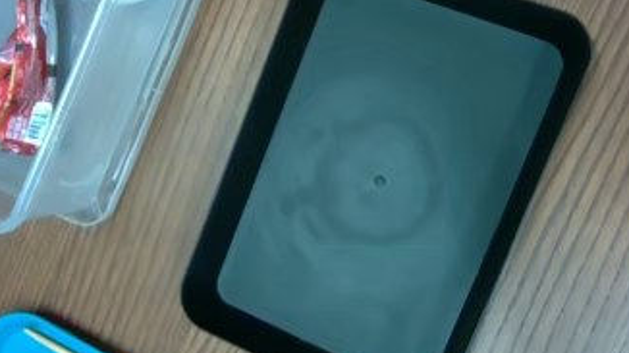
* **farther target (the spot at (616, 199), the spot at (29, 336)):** the spot at (29, 336)
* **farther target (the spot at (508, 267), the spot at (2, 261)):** the spot at (2, 261)
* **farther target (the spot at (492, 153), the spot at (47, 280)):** the spot at (47, 280)
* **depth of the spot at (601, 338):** 39.8 centimetres
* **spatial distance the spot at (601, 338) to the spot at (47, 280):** 40.7 centimetres
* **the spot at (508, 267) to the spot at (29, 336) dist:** 36.8 centimetres
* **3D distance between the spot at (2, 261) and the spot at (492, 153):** 38.9 centimetres
